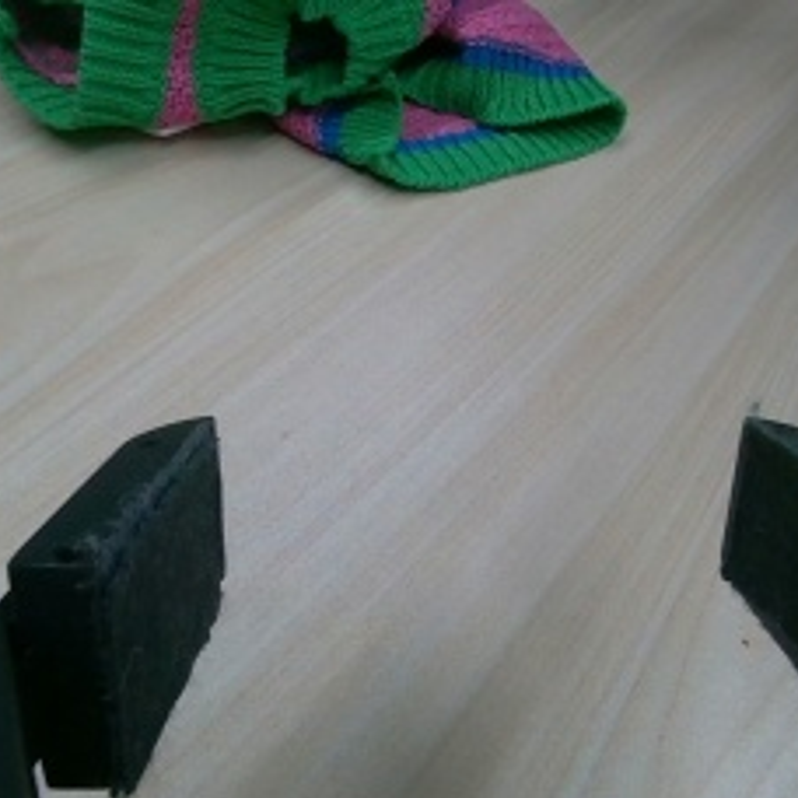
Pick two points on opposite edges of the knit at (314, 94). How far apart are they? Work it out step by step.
Physical size ≈ 18.2 cm
Edges: (12, 94), (610, 94)
Size in pixels = 610 - 12 = 598 px
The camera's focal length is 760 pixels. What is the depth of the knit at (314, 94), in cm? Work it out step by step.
Depth = focal length · physical size / size in pixels = 760 · 18.2 / 598 = 23.1 cm
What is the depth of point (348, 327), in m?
0.190
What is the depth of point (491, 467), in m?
0.170
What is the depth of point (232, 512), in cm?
15.6
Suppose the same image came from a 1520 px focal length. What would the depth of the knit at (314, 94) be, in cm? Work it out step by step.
Depth = focal length · physical size / size in pixels = 1520 · 18.2 / 598 = 46.3 cm
